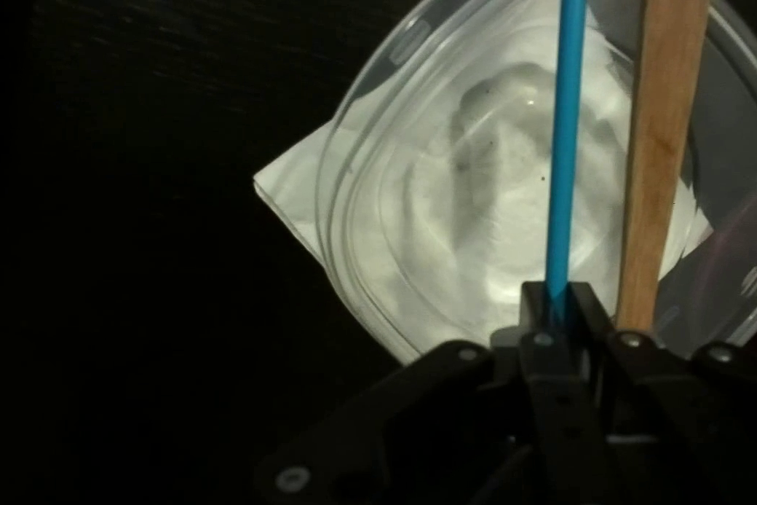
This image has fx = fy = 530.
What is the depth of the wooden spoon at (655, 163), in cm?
17.0
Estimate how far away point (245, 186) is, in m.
0.245
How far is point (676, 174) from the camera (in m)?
0.168
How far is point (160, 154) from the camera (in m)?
0.235
